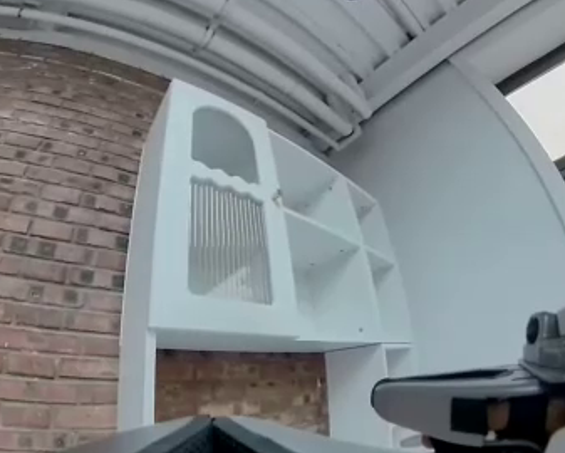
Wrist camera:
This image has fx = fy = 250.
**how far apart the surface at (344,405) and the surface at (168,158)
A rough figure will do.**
35 inches

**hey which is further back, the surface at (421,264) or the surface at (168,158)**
the surface at (421,264)

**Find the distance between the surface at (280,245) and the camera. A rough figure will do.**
22 inches

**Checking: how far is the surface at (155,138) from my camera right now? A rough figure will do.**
24 inches

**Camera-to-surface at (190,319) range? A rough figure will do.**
13 inches

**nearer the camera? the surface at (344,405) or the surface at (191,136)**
the surface at (191,136)

